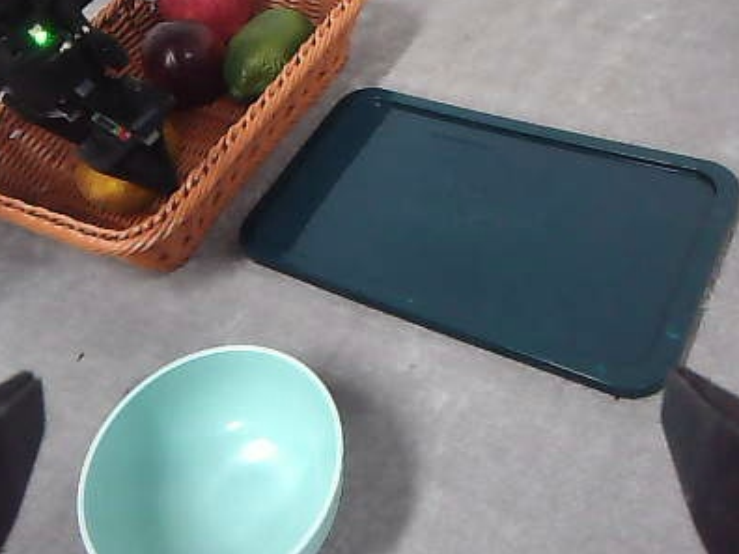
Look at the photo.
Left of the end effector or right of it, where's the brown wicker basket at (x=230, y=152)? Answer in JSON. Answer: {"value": "left"}
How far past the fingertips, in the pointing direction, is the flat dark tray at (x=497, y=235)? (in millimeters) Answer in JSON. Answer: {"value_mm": 341}
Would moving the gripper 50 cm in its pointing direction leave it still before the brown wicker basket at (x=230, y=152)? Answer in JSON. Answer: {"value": false}
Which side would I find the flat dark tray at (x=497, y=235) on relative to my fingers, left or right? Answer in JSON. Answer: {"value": "right"}
